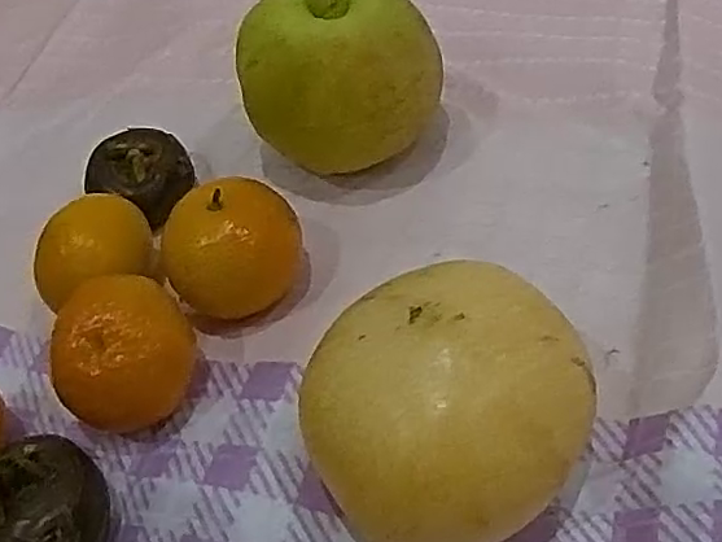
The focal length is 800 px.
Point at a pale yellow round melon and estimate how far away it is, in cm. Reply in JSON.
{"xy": [451, 401], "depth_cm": 15.5}
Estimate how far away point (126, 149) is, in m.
0.243
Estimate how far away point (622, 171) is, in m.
0.252
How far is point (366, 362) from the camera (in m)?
0.161
